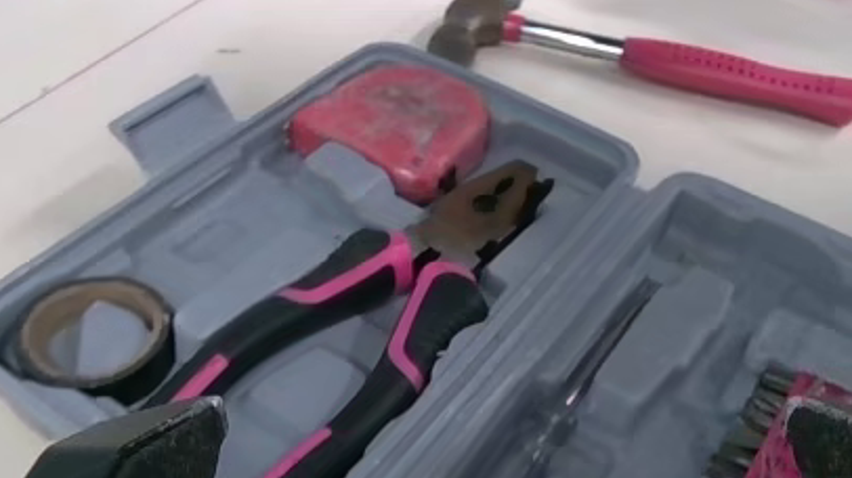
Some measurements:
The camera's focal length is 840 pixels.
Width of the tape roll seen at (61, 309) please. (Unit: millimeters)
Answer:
44mm
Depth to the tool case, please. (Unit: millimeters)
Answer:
262mm
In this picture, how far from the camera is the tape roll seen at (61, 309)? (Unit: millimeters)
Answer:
240mm
